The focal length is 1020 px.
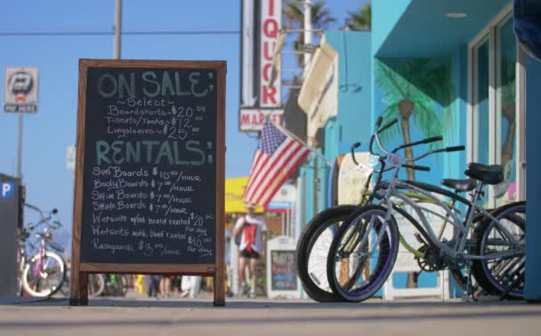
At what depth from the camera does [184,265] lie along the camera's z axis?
6.95 m

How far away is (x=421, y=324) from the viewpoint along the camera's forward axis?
545 cm

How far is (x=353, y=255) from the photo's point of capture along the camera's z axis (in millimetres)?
7109

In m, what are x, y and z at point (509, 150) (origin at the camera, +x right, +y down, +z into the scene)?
(2.43, -0.18, 10.34)

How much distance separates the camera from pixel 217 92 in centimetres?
716

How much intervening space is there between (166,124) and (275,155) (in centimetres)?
1056

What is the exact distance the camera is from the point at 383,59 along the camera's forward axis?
13.2 meters

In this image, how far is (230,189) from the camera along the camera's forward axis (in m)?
26.6

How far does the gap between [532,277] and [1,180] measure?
6098mm

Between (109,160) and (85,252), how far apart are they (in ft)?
2.18

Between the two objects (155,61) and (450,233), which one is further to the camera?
(450,233)

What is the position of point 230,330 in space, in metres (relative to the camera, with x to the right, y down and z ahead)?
(-0.21, 0.84, 5.23)

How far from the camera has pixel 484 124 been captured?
451 inches

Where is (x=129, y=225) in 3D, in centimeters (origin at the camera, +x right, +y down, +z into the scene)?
(-98, 40, 705)

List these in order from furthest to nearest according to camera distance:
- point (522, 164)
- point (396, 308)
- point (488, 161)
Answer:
point (488, 161) → point (522, 164) → point (396, 308)

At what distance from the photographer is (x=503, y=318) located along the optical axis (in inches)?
228

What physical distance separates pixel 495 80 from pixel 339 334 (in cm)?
646

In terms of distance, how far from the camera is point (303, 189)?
26.2 m

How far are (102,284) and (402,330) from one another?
13413 mm

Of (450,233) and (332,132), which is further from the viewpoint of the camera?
(332,132)

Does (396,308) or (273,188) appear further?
(273,188)

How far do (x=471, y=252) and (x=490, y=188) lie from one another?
3443 mm

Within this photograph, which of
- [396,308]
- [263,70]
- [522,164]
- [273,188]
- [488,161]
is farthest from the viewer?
[263,70]
